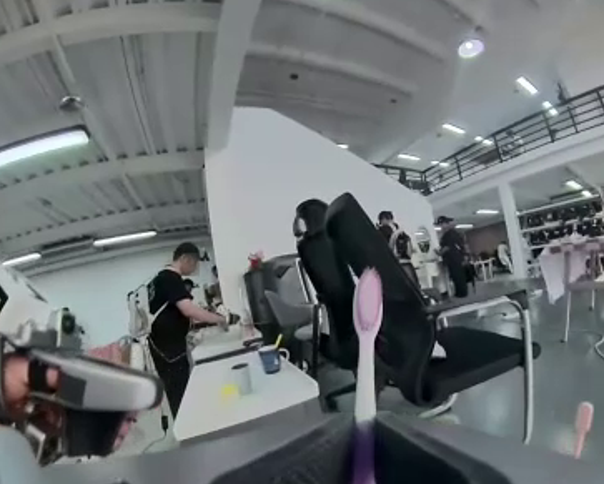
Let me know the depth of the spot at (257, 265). Roughly 231.6 cm
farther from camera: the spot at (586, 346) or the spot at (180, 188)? The spot at (180, 188)
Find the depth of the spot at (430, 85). Roughly 512.7 cm
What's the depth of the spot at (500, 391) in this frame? Roughly 90.6 cm
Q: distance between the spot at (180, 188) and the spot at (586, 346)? Roughly 515.1 cm
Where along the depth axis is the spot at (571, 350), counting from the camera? Roughly 95.0 cm
